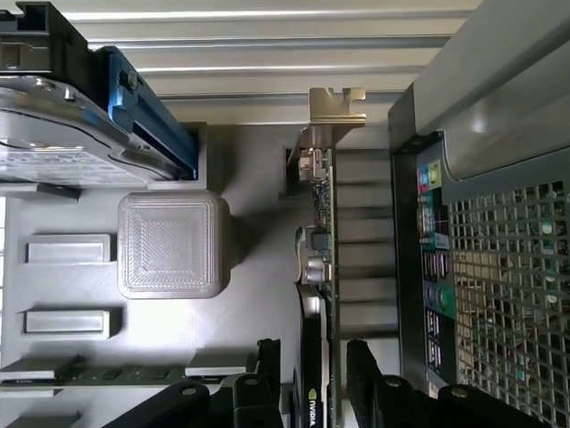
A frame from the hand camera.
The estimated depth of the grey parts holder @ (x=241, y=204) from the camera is 0.235 m.
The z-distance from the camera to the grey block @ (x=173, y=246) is 0.094 m.
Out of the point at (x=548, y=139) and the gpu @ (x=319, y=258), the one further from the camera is the gpu @ (x=319, y=258).
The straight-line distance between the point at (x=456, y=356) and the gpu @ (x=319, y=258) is 0.093 m.
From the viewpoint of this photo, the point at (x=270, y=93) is 0.248 m away.
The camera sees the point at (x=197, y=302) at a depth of 0.229 m.
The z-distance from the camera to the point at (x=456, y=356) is 0.183 m.
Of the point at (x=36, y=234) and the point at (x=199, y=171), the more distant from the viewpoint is the point at (x=36, y=234).
